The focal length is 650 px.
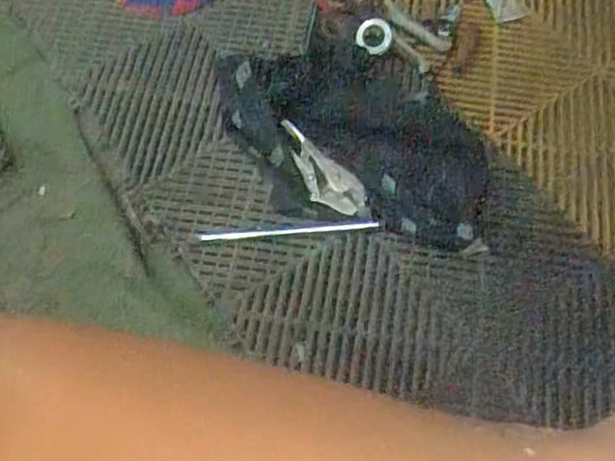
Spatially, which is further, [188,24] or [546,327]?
[188,24]

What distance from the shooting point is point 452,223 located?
752 millimetres

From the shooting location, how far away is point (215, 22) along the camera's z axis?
920mm

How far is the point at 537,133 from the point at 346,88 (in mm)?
247

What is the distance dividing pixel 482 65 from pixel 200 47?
37.8 cm

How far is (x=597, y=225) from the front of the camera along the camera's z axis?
0.779 meters

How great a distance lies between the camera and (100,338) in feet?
0.832

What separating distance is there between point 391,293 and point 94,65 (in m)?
0.489

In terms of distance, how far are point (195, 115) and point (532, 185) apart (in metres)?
0.428

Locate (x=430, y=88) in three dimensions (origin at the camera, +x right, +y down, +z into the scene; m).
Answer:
(0.160, -0.185, 0.851)

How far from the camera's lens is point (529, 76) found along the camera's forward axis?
86.9 centimetres

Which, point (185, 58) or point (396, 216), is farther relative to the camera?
point (185, 58)

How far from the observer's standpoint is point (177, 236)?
0.771 meters

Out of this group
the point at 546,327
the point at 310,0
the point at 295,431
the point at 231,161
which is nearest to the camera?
the point at 295,431

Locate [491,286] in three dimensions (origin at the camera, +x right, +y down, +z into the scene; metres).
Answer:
(0.205, 0.062, 0.732)

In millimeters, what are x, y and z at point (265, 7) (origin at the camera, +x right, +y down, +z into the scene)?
(-59, -315, 918)

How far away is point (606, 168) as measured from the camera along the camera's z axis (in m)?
0.814

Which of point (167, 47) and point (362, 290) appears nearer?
point (362, 290)

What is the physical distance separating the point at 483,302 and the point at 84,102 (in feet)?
1.867

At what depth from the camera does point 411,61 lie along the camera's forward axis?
0.860m

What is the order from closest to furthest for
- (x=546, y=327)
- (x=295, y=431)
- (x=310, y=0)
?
(x=295, y=431), (x=546, y=327), (x=310, y=0)

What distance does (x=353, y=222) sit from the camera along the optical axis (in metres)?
0.761

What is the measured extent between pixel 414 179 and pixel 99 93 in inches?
16.93
